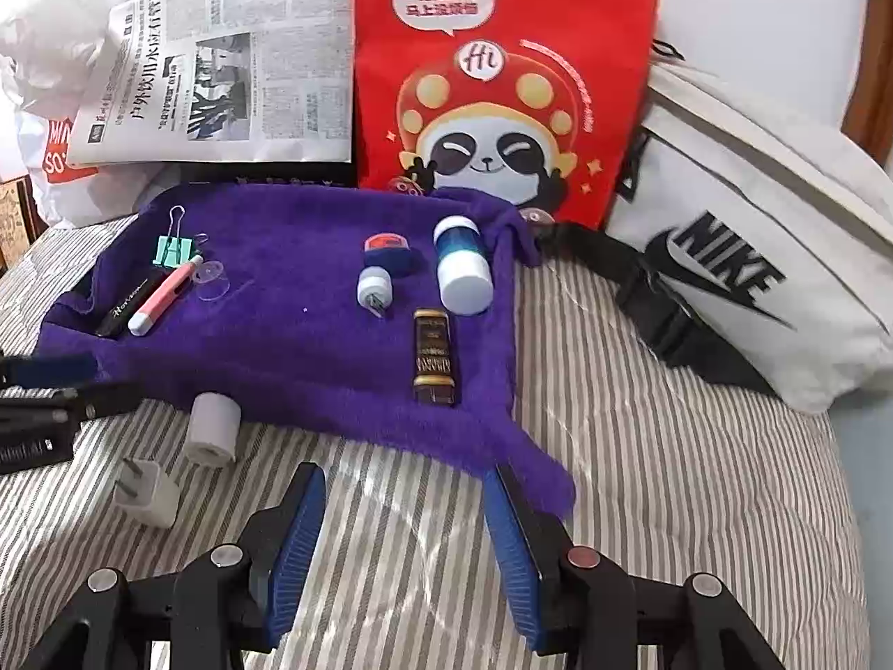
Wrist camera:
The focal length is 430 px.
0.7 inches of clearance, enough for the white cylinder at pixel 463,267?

No.

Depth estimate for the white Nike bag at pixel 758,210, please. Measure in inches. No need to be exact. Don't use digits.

Eight inches.

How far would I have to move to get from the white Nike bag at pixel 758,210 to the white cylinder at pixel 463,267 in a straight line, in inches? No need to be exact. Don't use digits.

Nine inches.

